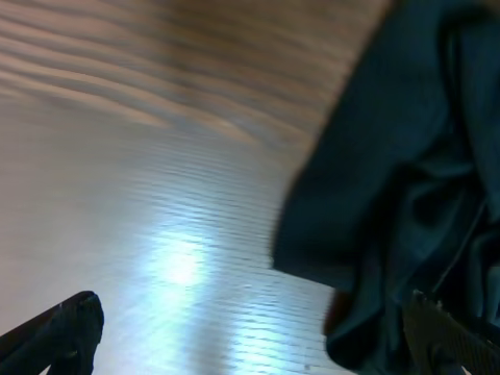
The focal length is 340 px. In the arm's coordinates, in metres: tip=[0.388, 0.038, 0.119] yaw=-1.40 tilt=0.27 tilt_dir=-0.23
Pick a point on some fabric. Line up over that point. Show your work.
Fabric: at (435, 202)
Where the gripper would land: (232, 197)
Offset right in the image ~ 0.138 m
Offset up in the image ~ -0.004 m
Image right, in the arm's axes = (cos(yaw), sin(yaw)) = (cos(-1.40), sin(-1.40)) = (0.170, -0.985)
Image up, in the arm's axes = (-sin(yaw), cos(yaw)) = (0.985, 0.170)
Move = offset right * image right + offset up * image up = 0.138 * (0.170, -0.985) + (-0.004) * (0.985, 0.170) = (0.020, -0.137) m
New position = tip + move = (0.388, 0.038) + (0.020, -0.137) = (0.408, -0.099) m
Distance to move = sqrt(0.020**2 + (-0.137)**2) = 0.138 m
Lined up before moving (within 0.02 m)? 0.138 >= 0.02, so no
